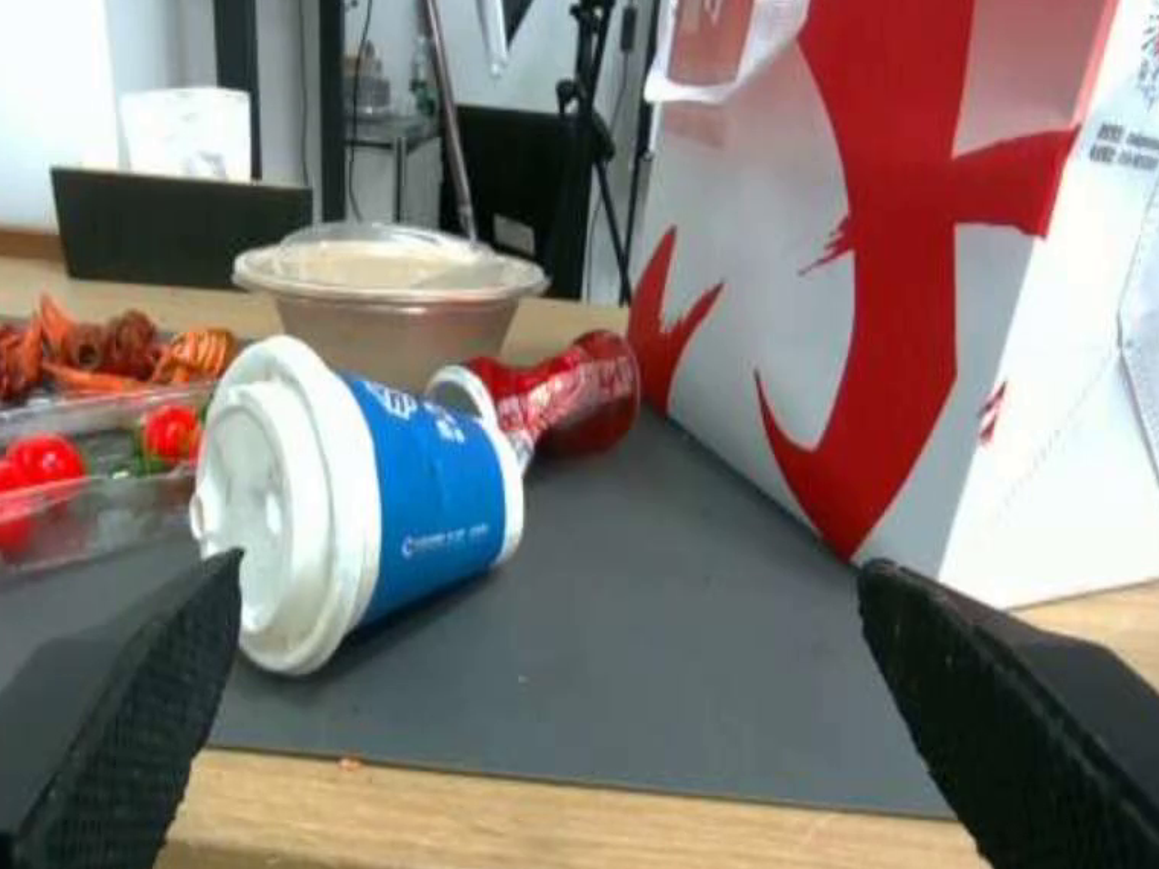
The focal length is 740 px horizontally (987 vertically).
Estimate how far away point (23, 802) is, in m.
0.07
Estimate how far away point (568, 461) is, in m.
0.46
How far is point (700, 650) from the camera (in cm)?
30.9
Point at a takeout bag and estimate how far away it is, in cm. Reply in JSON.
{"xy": [970, 298], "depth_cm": 30.7}
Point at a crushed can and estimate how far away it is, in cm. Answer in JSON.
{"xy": [558, 391], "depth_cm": 41.1}
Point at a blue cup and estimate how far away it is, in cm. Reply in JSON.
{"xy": [362, 494], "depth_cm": 24.1}
